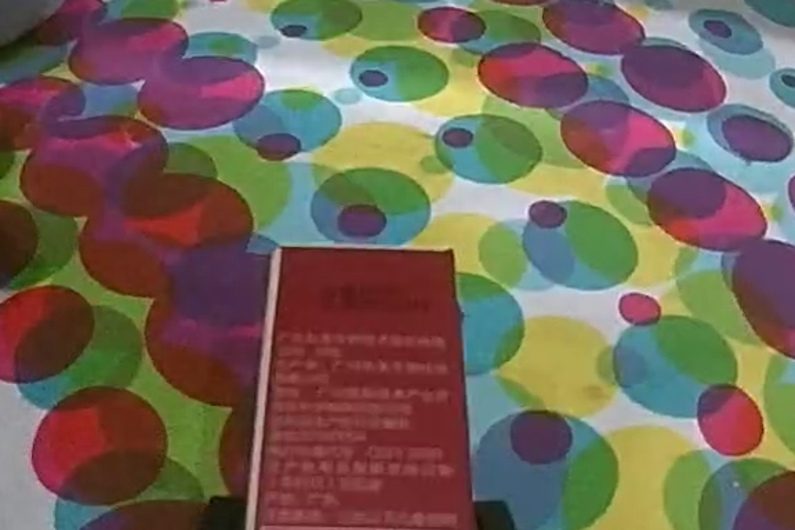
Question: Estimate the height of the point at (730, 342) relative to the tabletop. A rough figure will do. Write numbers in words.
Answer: zero centimetres

